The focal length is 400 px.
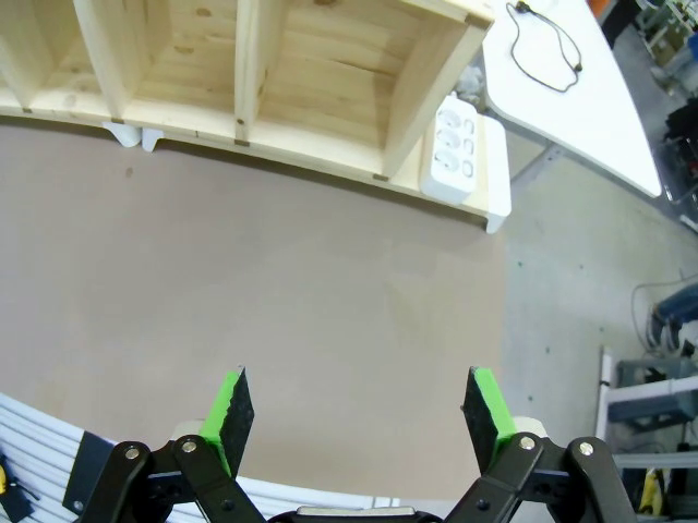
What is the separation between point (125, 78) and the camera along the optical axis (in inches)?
16.55

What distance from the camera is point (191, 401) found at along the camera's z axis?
16.93 inches

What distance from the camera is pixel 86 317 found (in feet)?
1.396

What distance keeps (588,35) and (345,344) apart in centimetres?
142.6

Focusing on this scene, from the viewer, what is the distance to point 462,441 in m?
0.491

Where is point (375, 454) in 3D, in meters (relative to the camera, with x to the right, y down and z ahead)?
(0.033, 0.234, 0.461)

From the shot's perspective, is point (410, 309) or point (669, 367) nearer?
point (410, 309)

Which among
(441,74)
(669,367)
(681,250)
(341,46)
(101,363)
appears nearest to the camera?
(441,74)

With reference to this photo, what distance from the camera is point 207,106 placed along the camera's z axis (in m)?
0.481

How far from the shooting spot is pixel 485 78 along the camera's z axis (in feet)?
2.547

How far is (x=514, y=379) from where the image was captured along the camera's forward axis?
5.089 feet

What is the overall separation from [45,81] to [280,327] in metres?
0.545

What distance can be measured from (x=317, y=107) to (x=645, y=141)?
1040mm

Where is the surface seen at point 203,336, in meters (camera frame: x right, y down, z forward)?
(-0.180, 0.082, 0.459)

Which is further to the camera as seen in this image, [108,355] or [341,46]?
[341,46]

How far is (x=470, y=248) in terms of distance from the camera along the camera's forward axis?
592 mm

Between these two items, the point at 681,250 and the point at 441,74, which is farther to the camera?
the point at 681,250

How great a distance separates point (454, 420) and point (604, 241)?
2.043 m

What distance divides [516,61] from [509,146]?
1208 mm

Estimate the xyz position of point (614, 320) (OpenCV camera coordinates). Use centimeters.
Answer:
(145.6, 28.2, 181.6)

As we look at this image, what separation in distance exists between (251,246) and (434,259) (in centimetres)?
26.2

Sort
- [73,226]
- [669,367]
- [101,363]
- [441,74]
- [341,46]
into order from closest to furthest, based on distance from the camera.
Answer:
[441,74]
[101,363]
[73,226]
[341,46]
[669,367]

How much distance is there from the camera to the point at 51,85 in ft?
1.434
